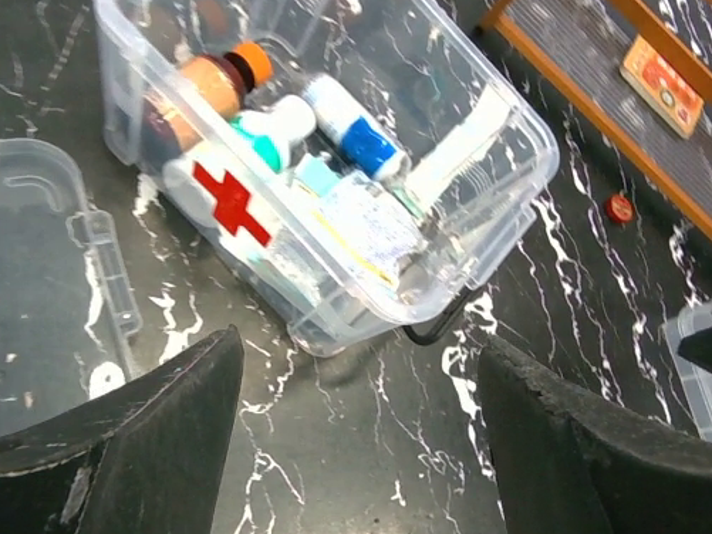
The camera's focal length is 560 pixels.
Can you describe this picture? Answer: A clear bin marked with a red cross and holding bottles and packets sits on a dark, white-veined surface, with black gripper fingers in the foreground.
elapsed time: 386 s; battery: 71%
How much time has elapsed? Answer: The elapsed time is 386 seconds.
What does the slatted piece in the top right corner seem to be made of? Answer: Wood, by the look of it
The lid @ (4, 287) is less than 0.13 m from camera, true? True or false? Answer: False.
